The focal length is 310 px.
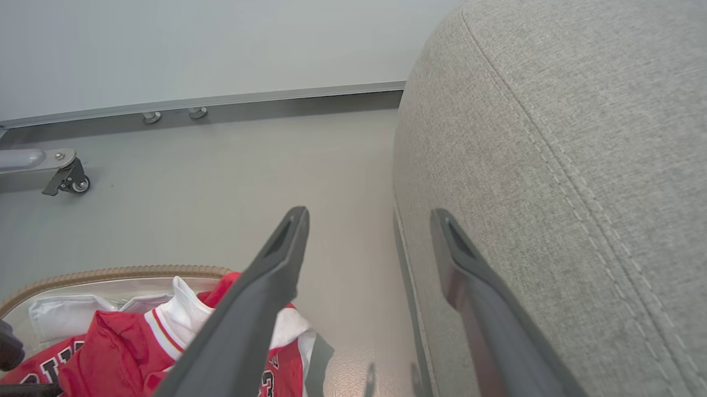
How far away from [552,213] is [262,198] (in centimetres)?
47.6

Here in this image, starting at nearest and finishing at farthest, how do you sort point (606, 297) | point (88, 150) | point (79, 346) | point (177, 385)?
point (177, 385), point (606, 297), point (79, 346), point (88, 150)

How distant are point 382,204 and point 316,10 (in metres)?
0.33

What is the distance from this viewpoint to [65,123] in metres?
0.70

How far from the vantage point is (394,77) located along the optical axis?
1.919 feet

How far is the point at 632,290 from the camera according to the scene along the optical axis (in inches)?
4.10

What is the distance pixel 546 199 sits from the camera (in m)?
0.14

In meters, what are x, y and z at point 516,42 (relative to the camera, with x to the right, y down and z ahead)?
(0.101, -0.097, 0.183)

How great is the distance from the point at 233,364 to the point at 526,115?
0.17 m

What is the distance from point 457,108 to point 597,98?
77 mm

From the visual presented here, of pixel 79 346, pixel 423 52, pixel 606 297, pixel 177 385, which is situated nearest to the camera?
pixel 177 385

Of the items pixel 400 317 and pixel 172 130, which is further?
pixel 172 130

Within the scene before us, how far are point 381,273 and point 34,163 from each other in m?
0.63

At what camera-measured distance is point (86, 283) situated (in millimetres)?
312

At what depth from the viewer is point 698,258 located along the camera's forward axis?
3.80 inches

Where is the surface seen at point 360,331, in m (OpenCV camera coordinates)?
(0.010, 0.175, 0.403)

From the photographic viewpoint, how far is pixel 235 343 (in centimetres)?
6.3

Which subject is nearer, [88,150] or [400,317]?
[400,317]

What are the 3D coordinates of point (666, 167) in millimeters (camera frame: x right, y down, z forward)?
(124, -12, 114)

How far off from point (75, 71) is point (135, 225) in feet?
0.98

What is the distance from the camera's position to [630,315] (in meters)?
0.10

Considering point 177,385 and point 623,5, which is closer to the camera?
point 177,385

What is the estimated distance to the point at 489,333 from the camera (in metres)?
0.07
